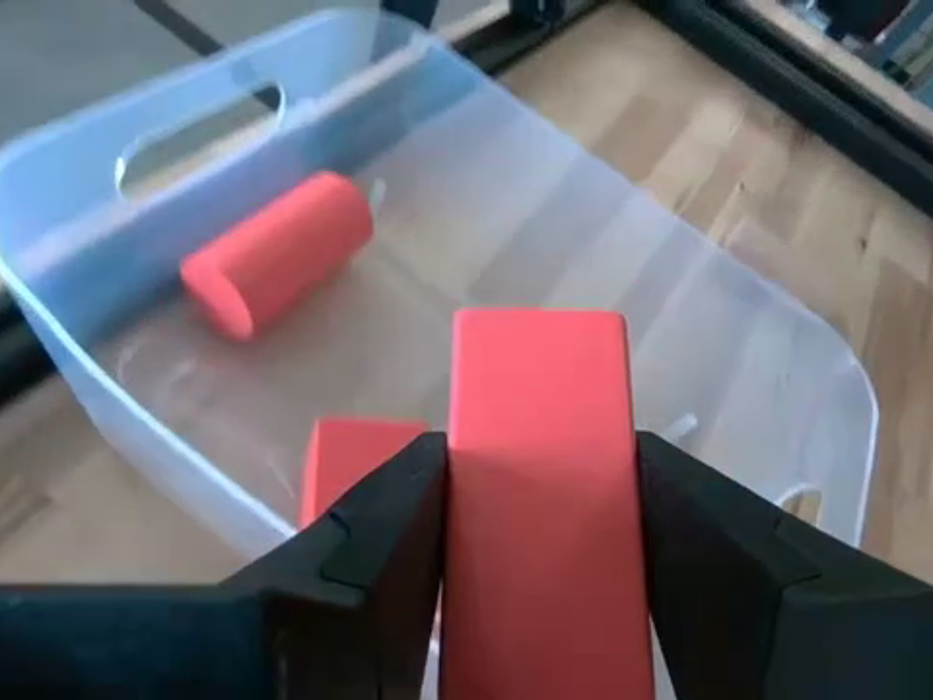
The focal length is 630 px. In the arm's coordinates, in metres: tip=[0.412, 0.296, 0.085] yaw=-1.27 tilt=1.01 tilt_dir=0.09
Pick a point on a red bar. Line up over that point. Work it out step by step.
Red bar: at (539, 457)
Going straight down, the gripper lands at: (542, 466)
Gap right in the image ≈ -0.006 m
Gap up in the image ≈ -0.006 m
Image right, in the arm's axes = (cos(yaw), sin(yaw)) = (cos(-1.27), sin(-1.27)) = (0.296, -0.955)
Image up, in the arm's axes = (-sin(yaw), cos(yaw)) = (0.955, 0.296)
Move = gap right · image right + gap up · image up = -0.006 · (0.296, -0.955) + (-0.006) · (0.955, 0.296) = (-0.008, 0.004) m
Target = tip + move = (0.412, 0.296) + (-0.008, 0.004) = (0.404, 0.300) m
Length of the move = √((-0.008)² + 0.004²) = 0.009 m
Lined up before moving (within 0.02 m)? 0.009 < 0.02, so yes
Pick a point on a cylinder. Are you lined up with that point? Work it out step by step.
Cylinder: at (276, 249)
Going straight down, the gripper lands at: (542, 466)
Gap right in the image ≈ -0.059 m
Gap up in the image ≈ 0.094 m
Image right, in the arm's axes = (cos(yaw), sin(yaw)) = (cos(-1.27), sin(-1.27)) = (0.296, -0.955)
Image up, in the arm's axes = (-sin(yaw), cos(yaw)) = (0.955, 0.296)
Move = gap right · image right + gap up · image up = -0.059 · (0.296, -0.955) + 0.094 · (0.955, 0.296) = (0.072, 0.084) m
Target = tip + move = (0.412, 0.296) + (0.072, 0.084) = (0.484, 0.380) m
Length of the move = √(0.072² + 0.084²) = 0.111 m
Lined up (within 0.02 m)? 0.111 ≥ 0.02, so no
